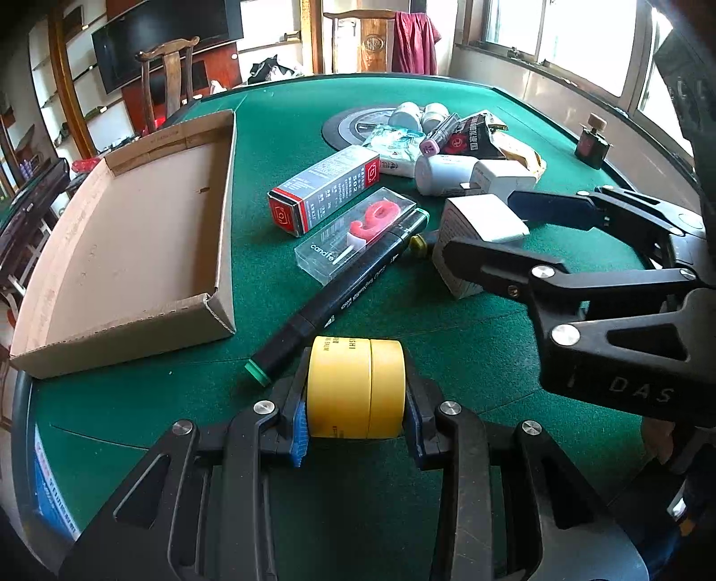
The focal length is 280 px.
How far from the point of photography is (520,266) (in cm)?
8.8

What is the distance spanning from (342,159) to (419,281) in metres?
0.112

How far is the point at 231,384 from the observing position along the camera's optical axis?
0.408 ft

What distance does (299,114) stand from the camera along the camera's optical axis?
0.343 m

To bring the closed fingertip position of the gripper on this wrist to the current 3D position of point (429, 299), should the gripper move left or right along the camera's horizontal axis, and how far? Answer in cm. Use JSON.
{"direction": "right", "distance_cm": 4.3}

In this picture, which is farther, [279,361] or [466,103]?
[466,103]

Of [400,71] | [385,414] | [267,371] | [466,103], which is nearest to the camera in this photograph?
[385,414]

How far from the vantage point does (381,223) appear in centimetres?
17.5

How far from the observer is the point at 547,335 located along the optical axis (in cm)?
5.6

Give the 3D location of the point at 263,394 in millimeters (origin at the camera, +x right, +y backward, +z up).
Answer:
(-44, -122, -49)

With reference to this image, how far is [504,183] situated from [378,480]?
0.196 meters

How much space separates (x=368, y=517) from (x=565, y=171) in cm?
43.1

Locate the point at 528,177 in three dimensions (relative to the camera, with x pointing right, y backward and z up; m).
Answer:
(0.130, -0.164, 0.086)

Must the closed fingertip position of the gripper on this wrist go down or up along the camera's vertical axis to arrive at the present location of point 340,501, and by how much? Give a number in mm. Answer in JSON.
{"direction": "down", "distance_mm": 55}

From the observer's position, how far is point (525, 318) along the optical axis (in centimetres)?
14.5

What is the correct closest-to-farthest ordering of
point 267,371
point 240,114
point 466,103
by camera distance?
point 267,371 → point 240,114 → point 466,103

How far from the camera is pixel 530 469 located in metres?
0.049

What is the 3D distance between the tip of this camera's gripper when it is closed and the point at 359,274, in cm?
4.8

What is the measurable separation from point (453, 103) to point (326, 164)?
397 mm

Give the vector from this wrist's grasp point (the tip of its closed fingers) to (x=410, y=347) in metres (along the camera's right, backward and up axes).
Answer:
(0.029, -0.007, 0.007)

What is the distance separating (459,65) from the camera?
1379mm

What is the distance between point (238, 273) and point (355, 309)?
0.079 m

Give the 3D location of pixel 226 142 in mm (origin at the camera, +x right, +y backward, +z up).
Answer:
(-159, -279, 186)

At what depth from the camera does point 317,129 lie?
30.0cm

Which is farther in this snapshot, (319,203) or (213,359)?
(319,203)

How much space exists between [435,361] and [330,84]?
0.602 m

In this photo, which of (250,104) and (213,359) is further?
(250,104)
